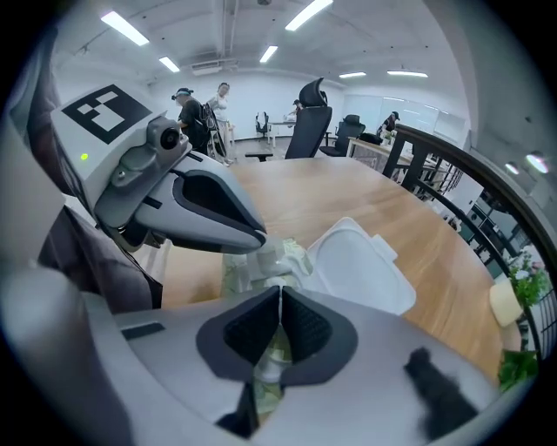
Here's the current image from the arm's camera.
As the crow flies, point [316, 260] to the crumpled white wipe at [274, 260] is 4.3 centimeters.
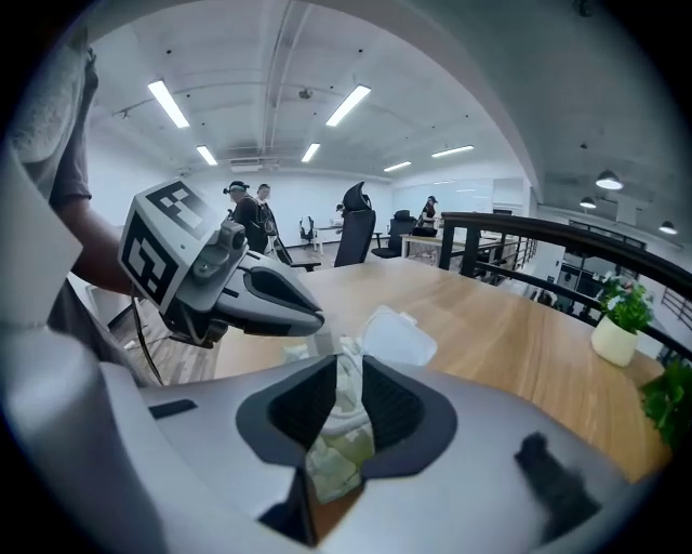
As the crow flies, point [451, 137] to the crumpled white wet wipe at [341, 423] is 614.3 centimeters.
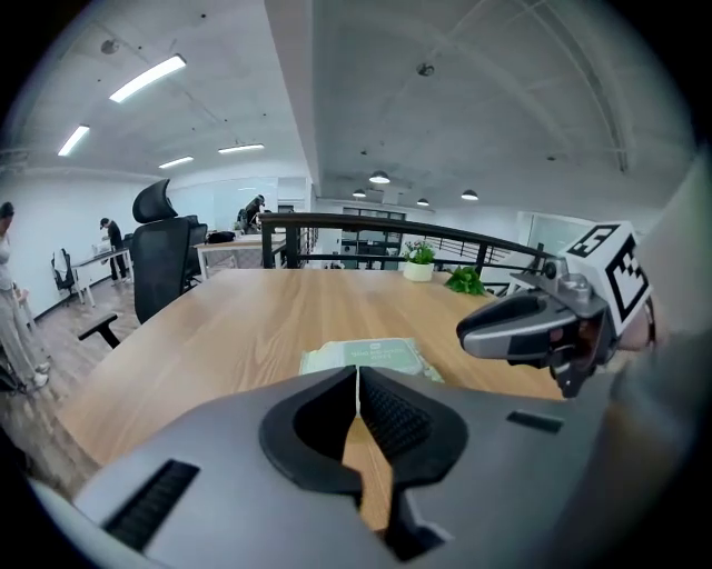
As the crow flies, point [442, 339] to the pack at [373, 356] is 22.6 centimeters.
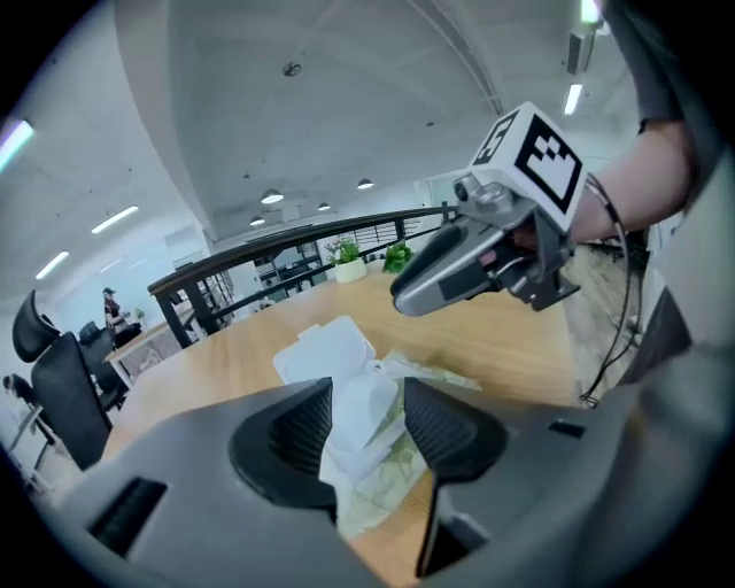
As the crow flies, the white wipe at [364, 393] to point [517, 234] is 17.0 centimeters.
